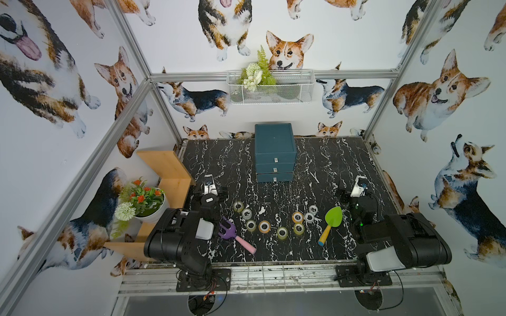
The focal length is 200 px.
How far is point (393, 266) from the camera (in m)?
0.542
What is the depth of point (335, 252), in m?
0.817
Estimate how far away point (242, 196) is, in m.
0.986
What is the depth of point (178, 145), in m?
1.255
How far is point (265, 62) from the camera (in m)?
0.781
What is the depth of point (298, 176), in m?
1.063
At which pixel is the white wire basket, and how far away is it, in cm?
(291, 87), 86.2 cm
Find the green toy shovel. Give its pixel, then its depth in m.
(334, 217), 0.916 m
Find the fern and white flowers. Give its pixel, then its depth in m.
(254, 74), 0.807 m
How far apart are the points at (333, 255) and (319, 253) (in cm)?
5.6
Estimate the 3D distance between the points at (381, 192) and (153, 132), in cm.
116.6
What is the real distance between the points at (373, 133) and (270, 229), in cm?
87.2
